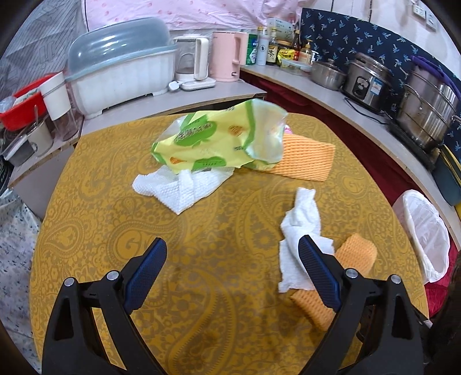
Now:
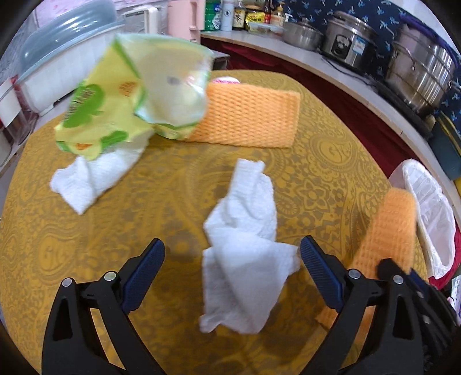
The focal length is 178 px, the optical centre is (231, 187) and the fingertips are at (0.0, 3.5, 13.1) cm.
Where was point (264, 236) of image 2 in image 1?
[315, 233]
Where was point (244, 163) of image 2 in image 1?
[302, 190]
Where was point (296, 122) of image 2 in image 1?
[330, 164]
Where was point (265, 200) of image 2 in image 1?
[314, 212]
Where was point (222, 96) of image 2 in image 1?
[287, 143]
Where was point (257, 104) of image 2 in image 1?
[308, 151]
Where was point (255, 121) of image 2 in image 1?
[306, 162]
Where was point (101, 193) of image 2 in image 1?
[197, 200]
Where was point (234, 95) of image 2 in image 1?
[295, 143]
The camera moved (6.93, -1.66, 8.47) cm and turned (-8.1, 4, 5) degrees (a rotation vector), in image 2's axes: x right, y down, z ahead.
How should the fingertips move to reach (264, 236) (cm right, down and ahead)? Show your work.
In image 1: (315, 233)
Lens distortion: too large to triangulate
Estimated depth ≈ 12.8 cm
Right of the camera ≈ 2.5 cm
Down from the camera ≈ 3.7 cm
Offset = (right, down, depth) − fingertips = (2.5, 3.7, 12.8) − (0.0, 3.5, 13.1) = (2.5, 0.2, -0.3) cm
Between the fingers? maybe
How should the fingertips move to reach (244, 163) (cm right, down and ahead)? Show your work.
In image 1: (302, 190)
Lens distortion: too large to triangulate
Estimated depth ≈ 14.3 cm
Right of the camera = (x − centre x) × depth ÷ focal length = (244 − 231) × 14.3 ÷ 178 = 1.0 cm
Down from the camera = (y − centre y) × depth ÷ focal length = (163 − 187) × 14.3 ÷ 178 = -1.9 cm
Offset = (right, down, depth) − fingertips = (1.0, -1.9, 14.3) − (0.0, 3.5, 13.1) = (1.0, -5.4, 1.2) cm
Between the fingers? no
